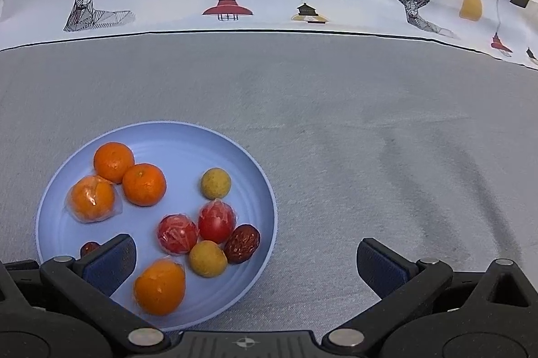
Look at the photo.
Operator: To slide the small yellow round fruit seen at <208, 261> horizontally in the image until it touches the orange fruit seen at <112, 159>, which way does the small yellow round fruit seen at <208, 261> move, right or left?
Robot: Left.
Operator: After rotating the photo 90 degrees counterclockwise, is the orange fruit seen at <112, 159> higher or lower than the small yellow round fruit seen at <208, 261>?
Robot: Lower.
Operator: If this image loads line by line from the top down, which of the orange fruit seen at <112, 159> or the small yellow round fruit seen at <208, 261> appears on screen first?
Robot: The orange fruit.
